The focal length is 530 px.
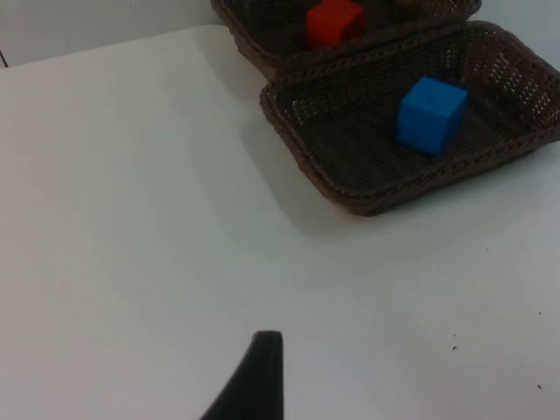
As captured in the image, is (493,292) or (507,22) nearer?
(493,292)

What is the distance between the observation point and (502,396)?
403mm

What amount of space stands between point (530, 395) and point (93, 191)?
1.431 ft

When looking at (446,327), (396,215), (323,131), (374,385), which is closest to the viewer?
(374,385)

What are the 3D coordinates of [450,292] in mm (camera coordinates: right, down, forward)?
(143, 62, 462)

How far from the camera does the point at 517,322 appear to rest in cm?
44.3

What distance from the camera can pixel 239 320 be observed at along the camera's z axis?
450mm

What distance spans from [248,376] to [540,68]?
0.57m

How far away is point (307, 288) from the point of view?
18.45 inches

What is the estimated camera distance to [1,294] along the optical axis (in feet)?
1.55

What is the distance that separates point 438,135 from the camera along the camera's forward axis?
530 millimetres

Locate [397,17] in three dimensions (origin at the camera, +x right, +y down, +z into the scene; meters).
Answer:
(0.151, -0.270, 0.720)

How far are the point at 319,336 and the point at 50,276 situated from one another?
0.25 metres

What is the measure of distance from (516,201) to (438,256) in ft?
0.36

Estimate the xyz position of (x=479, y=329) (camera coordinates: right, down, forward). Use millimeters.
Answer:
(159, 89, 440)

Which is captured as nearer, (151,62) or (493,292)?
(493,292)

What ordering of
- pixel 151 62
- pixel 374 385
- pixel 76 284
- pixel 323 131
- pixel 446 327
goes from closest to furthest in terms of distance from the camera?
pixel 374 385 < pixel 446 327 < pixel 76 284 < pixel 323 131 < pixel 151 62

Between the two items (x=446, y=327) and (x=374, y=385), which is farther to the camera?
(x=446, y=327)

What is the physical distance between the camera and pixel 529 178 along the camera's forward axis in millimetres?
547

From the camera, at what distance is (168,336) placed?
442 millimetres

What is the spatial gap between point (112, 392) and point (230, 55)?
45.5cm

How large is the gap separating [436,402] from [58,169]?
1.424ft

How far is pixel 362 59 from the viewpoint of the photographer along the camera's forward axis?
58.0 centimetres
